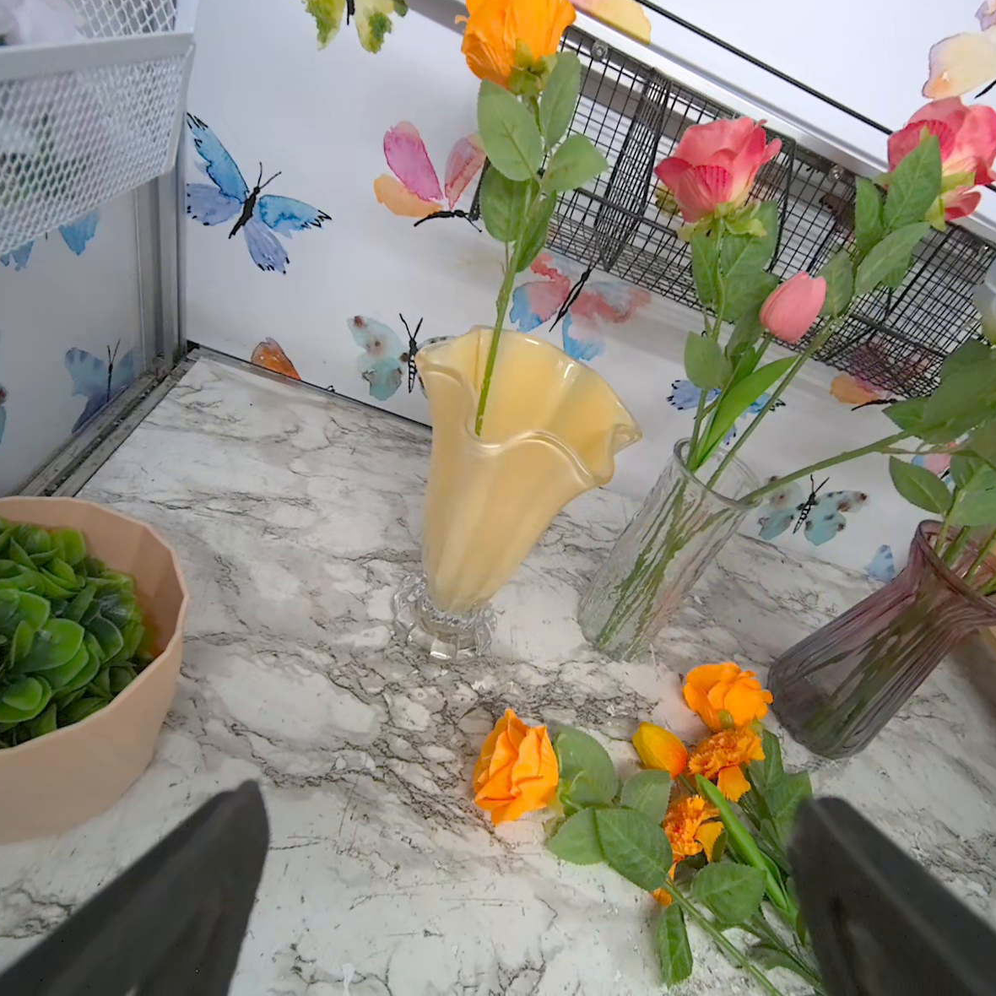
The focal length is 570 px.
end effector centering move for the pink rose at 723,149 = Right: 0.133m, up: 0.112m
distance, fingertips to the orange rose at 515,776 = 0.302m
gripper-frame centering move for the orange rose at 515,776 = Left: 0.007m, down: 0.232m
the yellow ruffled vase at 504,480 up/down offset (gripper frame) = Down: 0.053m
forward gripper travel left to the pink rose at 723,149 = 0.377m
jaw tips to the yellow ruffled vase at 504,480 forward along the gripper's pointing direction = 0.239m
